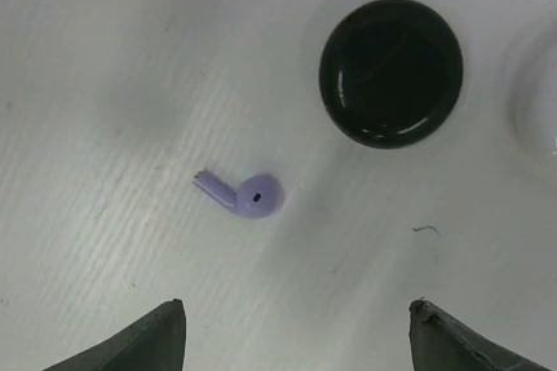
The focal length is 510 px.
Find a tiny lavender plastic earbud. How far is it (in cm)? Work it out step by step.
Position in the image: (256, 199)
Opposite edges: (206, 193), (281, 197)
Size in the image = √((281 − 206)² + (197 − 193)²) = 75 px
Physical size ≈ 2.9 cm
Distance from the camera = focal length × physical size / size in the image = 510 × 2.9 / 75 = 19.7 cm
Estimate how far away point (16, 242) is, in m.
0.204
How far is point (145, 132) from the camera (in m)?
0.192
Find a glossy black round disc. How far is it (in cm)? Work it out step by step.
Position in the image: (390, 74)
Opposite edges: (326, 105), (457, 40)
Size in the image = √((457 − 326)² + (105 − 40)²) = 146 px
Physical size ≈ 4.7 cm
Distance from the camera = focal length × physical size / size in the image = 510 × 4.7 / 146 = 16.4 cm
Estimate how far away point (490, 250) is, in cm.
19.8
